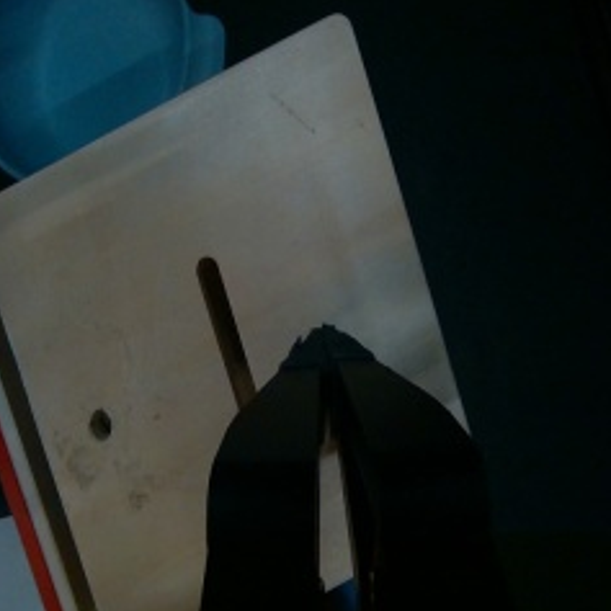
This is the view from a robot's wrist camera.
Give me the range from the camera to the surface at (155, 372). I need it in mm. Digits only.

148

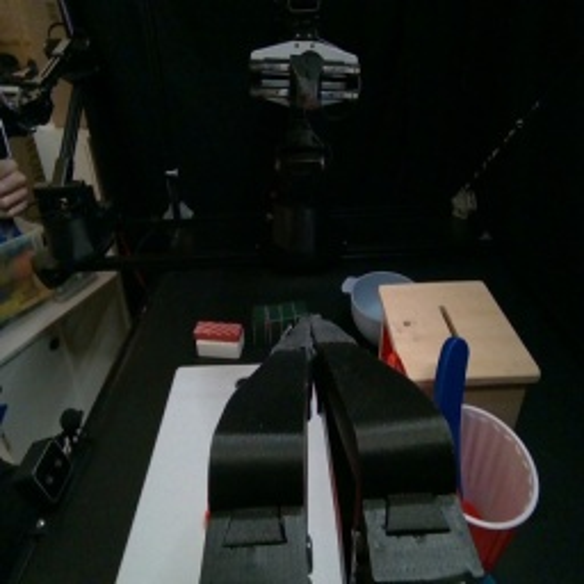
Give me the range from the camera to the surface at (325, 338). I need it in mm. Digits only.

118

